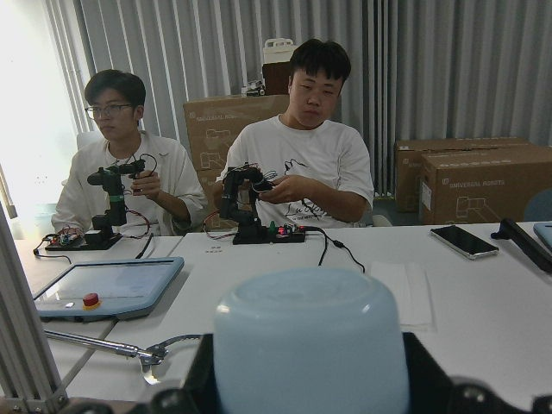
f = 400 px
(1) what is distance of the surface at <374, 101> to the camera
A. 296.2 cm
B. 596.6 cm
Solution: A
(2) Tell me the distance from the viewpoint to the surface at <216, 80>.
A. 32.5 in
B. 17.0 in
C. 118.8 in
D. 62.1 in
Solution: C
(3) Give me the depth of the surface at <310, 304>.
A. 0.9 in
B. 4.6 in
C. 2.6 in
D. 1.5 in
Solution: B
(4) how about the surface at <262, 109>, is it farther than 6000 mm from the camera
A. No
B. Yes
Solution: A
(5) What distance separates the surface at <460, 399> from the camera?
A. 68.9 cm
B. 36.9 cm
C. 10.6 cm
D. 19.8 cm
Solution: C
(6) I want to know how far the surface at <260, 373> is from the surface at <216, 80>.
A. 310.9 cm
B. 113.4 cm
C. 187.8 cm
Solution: A
